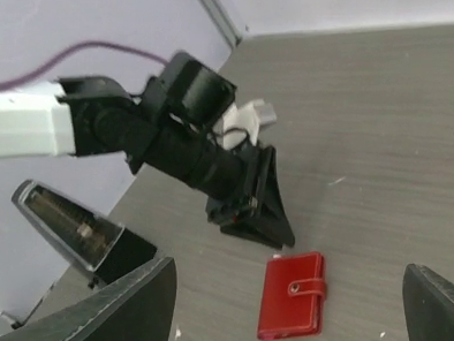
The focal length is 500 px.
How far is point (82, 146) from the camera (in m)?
0.450
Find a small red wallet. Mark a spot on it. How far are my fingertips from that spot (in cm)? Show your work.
Where the fingertips would meet: pixel (284, 274), depth ≈ 14.9 cm
Small red wallet: pixel (293, 296), depth ≈ 57.8 cm
Ahead = object depth - fingertip depth = 57.8 - 14.9 = 42.9 cm
Right of the fingertips ≈ 0.2 cm
Down from the fingertips ≈ 7.5 cm
Total distance = sqrt(ahead^2 + right^2 + down^2) = sqrt(42.9^2 + 0.2^2 + 7.5^2) = 43.6 cm
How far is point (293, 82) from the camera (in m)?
0.883
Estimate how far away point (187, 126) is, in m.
0.510
